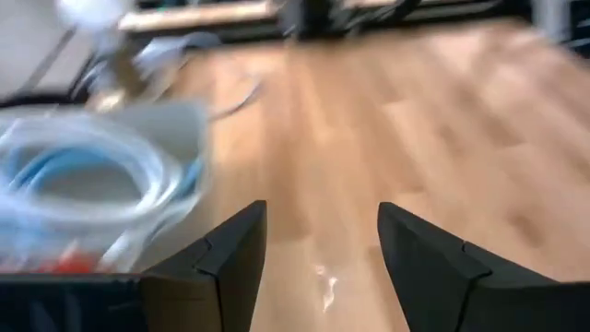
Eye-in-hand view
range to point x=211, y=206 = 28.9cm
point x=571, y=157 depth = 33.1cm
camera depth of point x=360, y=35 = 53.4cm
